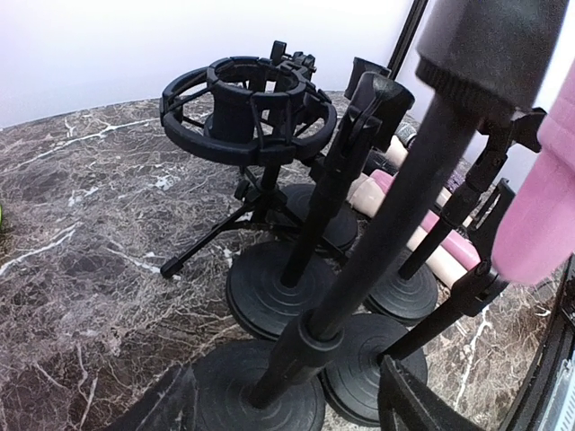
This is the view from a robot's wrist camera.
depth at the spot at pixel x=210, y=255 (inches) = 12.0
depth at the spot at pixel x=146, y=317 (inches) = 9.4
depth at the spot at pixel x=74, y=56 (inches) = 15.3
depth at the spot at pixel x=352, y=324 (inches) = 10.6
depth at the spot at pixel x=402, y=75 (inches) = 33.6
